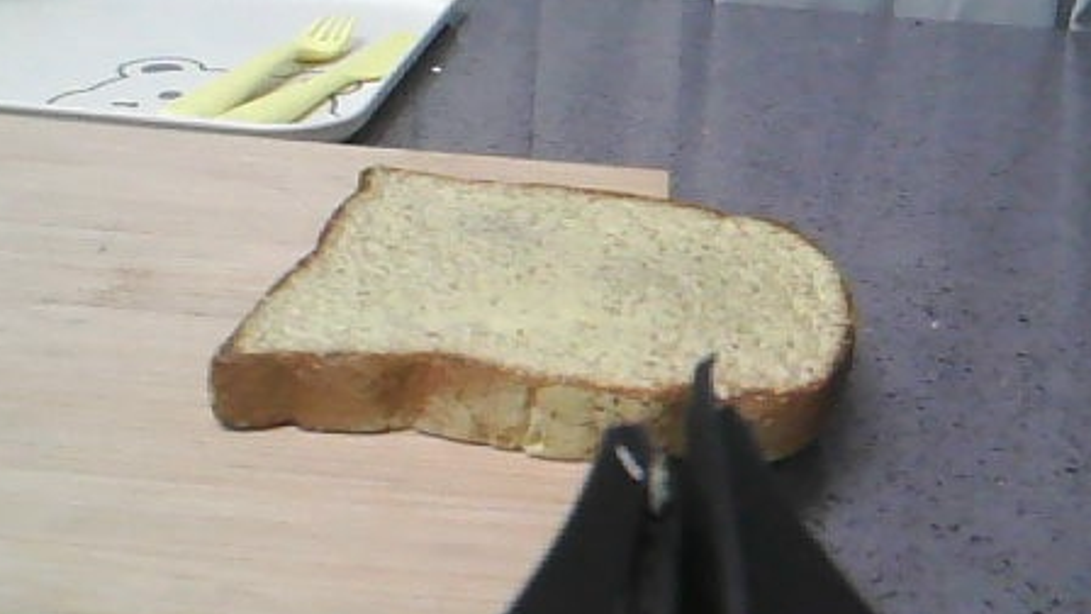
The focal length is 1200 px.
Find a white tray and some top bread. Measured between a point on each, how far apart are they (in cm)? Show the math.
White tray: at (91, 30), depth: about 58.1 cm
Top bread: at (507, 315), depth: about 28.6 cm
Gap across the image: about 25.8 cm
Depth gap = 58.1 - 28.6 = 29.5 cm
Straight-line distance = sqrt(gap across the image^2 + depth gap^2) = sqrt(25.8^2 + 29.5^2) = 39.2 cm
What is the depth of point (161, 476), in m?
0.249
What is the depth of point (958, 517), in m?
0.283
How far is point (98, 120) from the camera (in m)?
0.441
